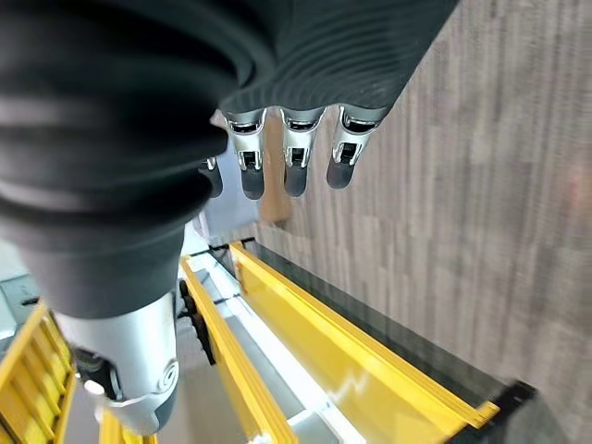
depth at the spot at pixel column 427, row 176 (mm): 647
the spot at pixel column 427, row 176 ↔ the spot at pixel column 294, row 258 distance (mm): 799
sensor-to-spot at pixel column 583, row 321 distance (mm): 461
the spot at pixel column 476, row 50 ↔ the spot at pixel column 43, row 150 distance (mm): 652
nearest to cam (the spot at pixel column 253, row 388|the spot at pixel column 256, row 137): spot at pixel column 256, row 137
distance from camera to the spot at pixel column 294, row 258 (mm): 1364
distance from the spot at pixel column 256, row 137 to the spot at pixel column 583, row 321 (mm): 608
